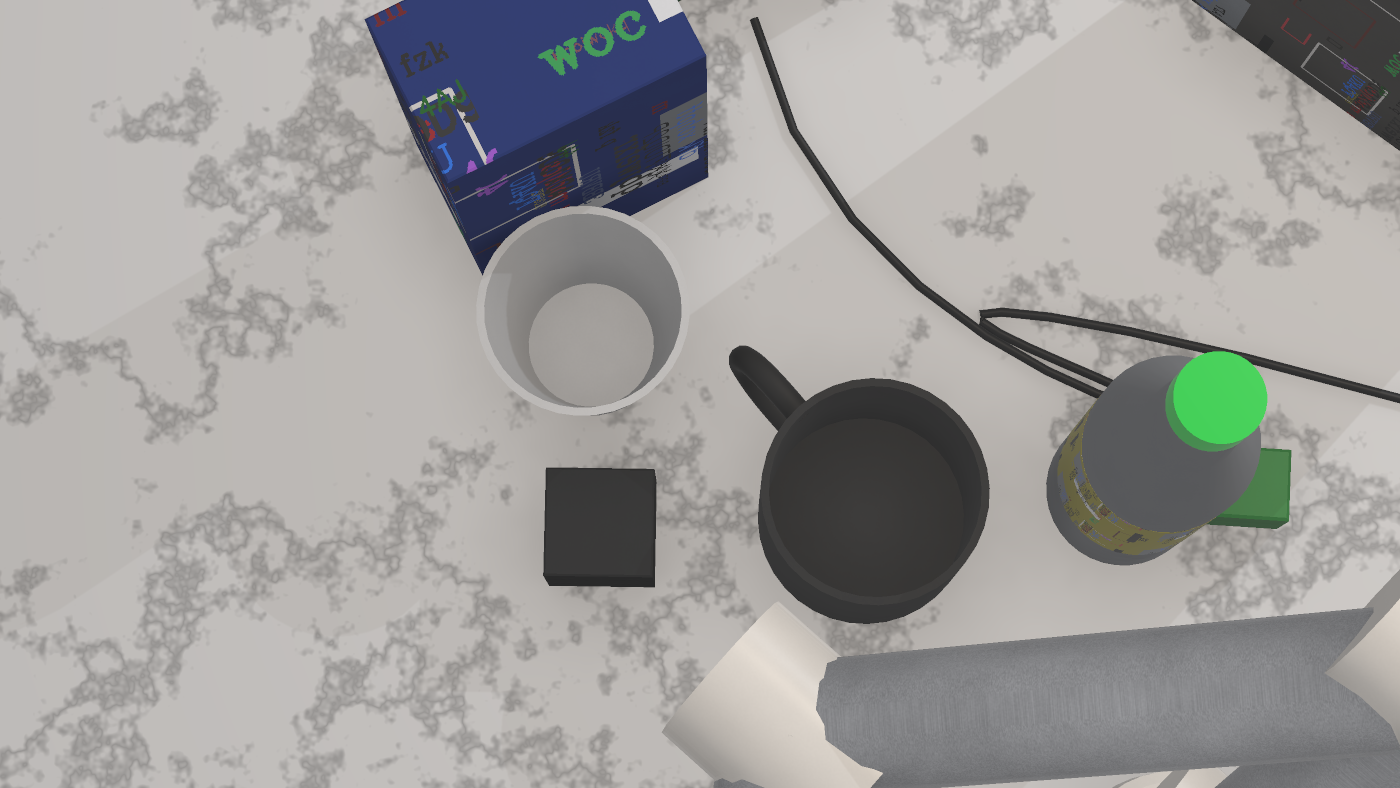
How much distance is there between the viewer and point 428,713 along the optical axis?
1.149 meters

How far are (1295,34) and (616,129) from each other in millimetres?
289

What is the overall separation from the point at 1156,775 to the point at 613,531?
0.226 meters

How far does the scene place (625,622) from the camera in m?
1.154

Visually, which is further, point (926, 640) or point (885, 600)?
point (926, 640)

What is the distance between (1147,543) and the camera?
1078 mm

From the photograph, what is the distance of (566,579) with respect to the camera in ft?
3.705

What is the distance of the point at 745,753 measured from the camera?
96.1cm

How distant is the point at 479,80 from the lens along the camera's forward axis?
1.003m

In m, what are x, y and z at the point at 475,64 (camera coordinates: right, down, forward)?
(-0.077, -0.113, 1.004)

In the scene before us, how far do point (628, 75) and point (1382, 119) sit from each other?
337 millimetres

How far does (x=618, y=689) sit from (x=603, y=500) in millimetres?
81

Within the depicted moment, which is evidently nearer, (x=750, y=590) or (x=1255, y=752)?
(x=1255, y=752)

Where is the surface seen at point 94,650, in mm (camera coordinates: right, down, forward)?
(-238, 101, 1154)

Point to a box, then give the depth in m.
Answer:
(547, 105), 1.002 m

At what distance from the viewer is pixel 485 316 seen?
1.097 m

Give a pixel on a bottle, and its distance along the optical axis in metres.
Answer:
[1158,456], 0.986 metres

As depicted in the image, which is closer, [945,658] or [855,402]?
[945,658]

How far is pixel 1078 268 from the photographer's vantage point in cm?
117.6
